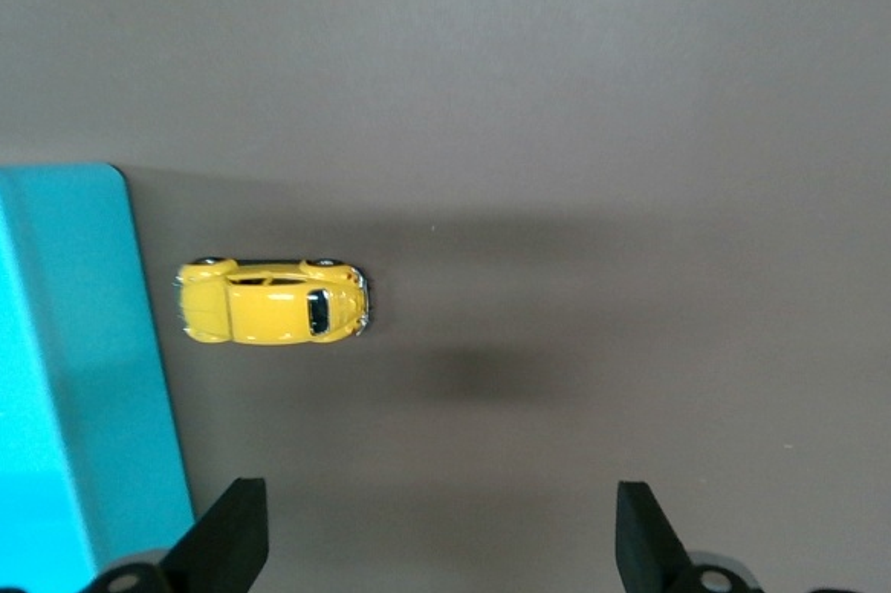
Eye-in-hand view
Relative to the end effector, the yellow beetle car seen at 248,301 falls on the left.
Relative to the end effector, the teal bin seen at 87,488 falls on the left.
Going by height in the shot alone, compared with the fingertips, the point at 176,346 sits higher.
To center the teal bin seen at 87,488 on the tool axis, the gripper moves 178 mm left and 53 mm down.
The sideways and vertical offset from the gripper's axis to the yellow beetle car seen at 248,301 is 116 mm left and 31 mm up.
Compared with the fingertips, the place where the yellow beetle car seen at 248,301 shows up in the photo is higher.
